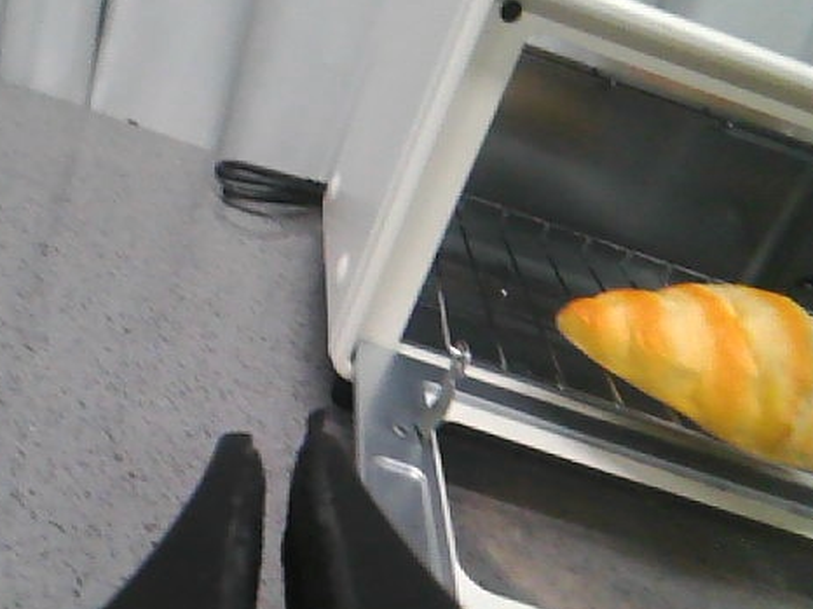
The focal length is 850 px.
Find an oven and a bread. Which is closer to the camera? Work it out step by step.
Oven: at (557, 142), depth ≈ 54.3 cm
Bread: at (737, 356), depth ≈ 31.2 cm
Depths: 31.2 < 54.3
Closer: bread
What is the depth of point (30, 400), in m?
0.338
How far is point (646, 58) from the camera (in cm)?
32.0
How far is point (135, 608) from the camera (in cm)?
6.9
